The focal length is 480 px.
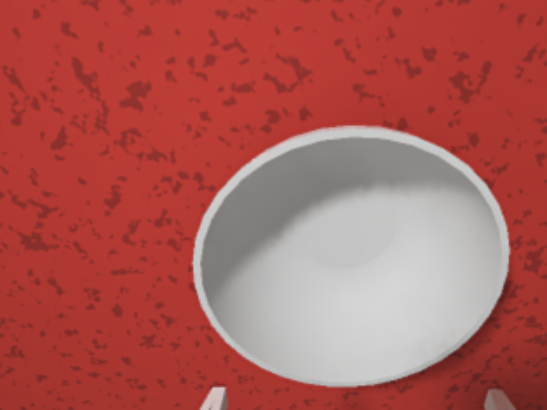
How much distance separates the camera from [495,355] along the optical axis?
0.27 meters

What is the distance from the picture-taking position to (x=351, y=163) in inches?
8.34

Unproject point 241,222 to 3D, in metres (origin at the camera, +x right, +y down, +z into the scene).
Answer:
(-0.014, 0.008, 0.215)

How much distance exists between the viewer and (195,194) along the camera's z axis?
23.0 centimetres

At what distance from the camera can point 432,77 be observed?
196 millimetres

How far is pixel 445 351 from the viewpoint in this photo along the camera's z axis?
208 millimetres

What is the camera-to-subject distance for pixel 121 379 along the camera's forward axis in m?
0.29

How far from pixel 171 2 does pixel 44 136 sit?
83mm

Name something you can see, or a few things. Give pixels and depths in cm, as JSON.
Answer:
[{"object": "bowl", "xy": [351, 257], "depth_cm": 23.7}]

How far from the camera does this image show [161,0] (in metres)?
0.19

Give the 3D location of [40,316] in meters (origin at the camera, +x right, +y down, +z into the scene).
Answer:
(-0.125, 0.061, 0.272)

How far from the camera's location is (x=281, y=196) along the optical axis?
8.72 inches
